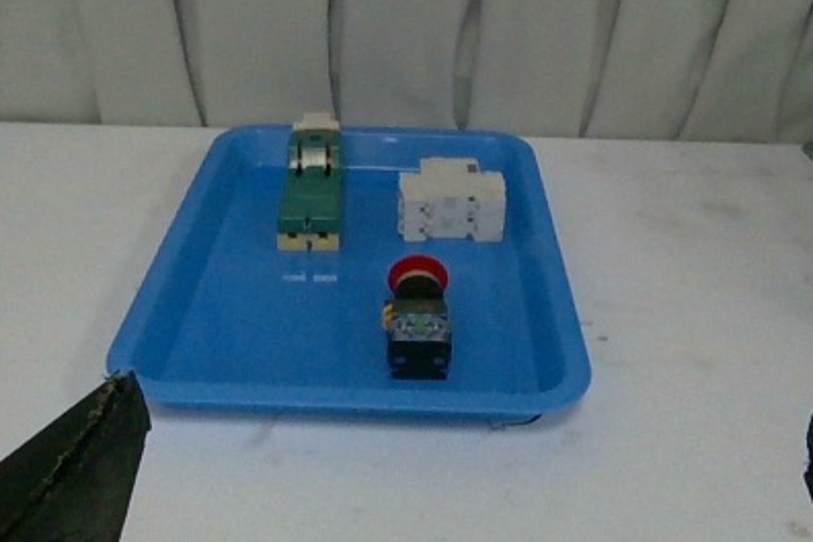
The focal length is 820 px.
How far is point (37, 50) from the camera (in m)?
0.731
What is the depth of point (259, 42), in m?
0.716
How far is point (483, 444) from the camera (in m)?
0.437
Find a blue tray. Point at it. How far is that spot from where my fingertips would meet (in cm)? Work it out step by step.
Where the fingertips would meet: pixel (461, 386), depth ≈ 10.2 cm
Blue tray: pixel (237, 323), depth ≈ 51.9 cm
Forward = object depth − fingertip depth = 51.9 − 10.2 = 41.7 cm
Right of the fingertips ≈ -10.6 cm
Down from the fingertips ≈ 4.8 cm
Total distance = √(forward² + right² + down²) = √(41.7² + (-10.6)² + 4.8²) = 43.3 cm
